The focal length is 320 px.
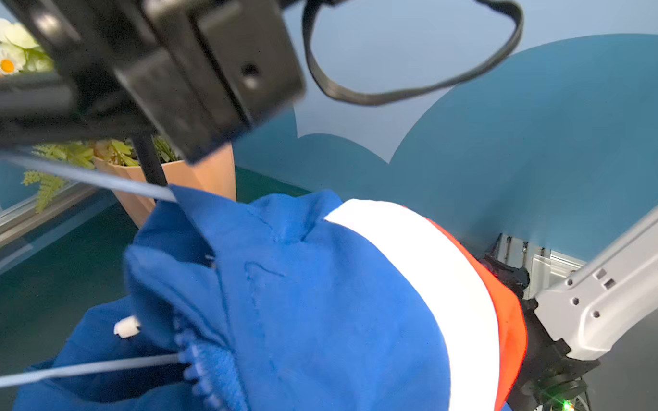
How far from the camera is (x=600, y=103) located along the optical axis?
0.457 meters

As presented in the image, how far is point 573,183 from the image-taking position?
51.8 cm

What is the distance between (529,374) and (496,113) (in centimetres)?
36.5

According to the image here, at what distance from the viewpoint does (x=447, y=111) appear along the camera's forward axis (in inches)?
21.43

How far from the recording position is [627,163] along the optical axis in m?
0.477

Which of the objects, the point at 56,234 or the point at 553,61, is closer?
the point at 553,61

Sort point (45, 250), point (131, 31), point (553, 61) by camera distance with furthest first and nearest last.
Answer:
point (45, 250), point (553, 61), point (131, 31)

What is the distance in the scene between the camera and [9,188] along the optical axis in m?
0.525

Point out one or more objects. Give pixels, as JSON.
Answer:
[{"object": "blue jacket", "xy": [309, 311]}]

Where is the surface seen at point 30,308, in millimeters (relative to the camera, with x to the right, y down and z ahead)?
(-419, 137, 455)

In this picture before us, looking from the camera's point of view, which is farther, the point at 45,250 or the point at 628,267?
the point at 45,250

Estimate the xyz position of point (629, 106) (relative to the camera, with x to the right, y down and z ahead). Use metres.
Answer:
(0.411, -0.123, 0.446)

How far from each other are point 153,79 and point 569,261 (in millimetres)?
702

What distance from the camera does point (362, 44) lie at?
0.548 m

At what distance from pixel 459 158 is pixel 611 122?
0.206m

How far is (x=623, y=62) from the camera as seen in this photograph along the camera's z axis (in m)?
0.427

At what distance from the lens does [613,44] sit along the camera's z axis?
424 mm

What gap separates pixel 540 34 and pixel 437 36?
0.437 ft
